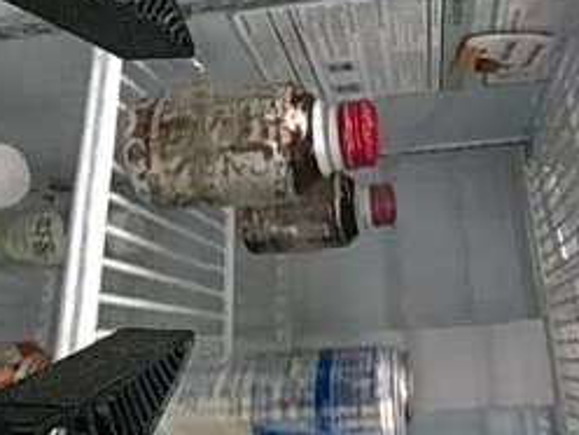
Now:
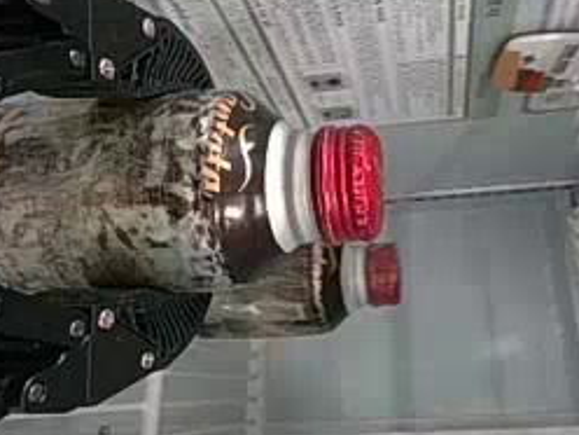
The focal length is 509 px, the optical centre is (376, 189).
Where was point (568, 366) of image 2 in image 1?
[521, 277]
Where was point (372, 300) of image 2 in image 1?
[375, 223]
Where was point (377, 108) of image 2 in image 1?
[376, 84]
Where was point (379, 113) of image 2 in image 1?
[378, 87]
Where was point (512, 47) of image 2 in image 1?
[470, 44]
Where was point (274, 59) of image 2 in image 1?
[305, 52]
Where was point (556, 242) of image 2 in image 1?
[515, 184]
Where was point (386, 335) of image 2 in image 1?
[383, 258]
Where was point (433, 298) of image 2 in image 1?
[418, 230]
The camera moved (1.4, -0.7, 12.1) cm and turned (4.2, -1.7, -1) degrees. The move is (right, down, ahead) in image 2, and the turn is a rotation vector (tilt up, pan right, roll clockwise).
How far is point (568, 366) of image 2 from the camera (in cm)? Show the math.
Same point in image 1: (521, 277)
Lens distortion: small
Without the rotation = (521, 277) rotated by (-4.2, 1.7, 1) degrees = (538, 320)
Parallax in y = 320 - 366 = -46 px
Pixels from centre = 320 - 189 = 131 px
Depth = (focal length * move down - pixels from centre * move ahead) / parallax = (509 * (-0.7) - 131 * 12.1) / (-46) = (-356.3 - 1585.1) / (-46) = -1941.4 / (-46) = 42.2 cm
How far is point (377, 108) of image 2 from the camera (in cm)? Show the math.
Same point in image 1: (376, 84)
Lens distortion: small
Without the rotation = (376, 84) rotated by (-4.2, 1.7, 1) degrees = (393, 122)
Parallax in x = 393 - 377 = 16 px
Pixels from centre = 393 - 376 = 17 px
Depth = (focal length * move right - pixels from centre * move ahead) / parallax = (509 * 1.4 - 17 * 12.1) / 16 = (712.6 - 205.7) / 16 = 506.9 / 16 = 31.7 cm
